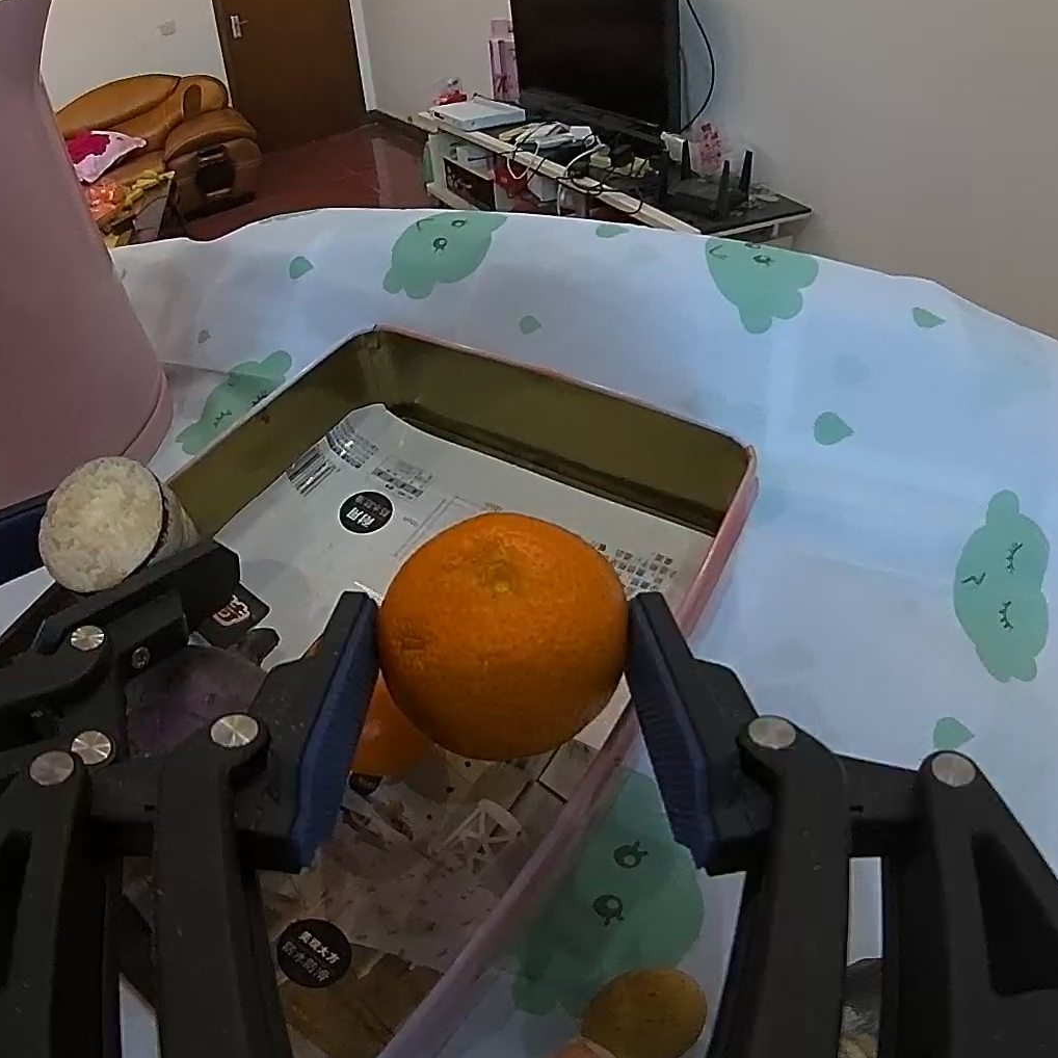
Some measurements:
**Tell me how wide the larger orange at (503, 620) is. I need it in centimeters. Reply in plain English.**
Width-wise, the larger orange at (503, 620) comes in at 4.3 cm.

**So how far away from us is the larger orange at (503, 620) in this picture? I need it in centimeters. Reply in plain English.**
The estimated depth of the larger orange at (503, 620) from the camera is 10.1 cm.

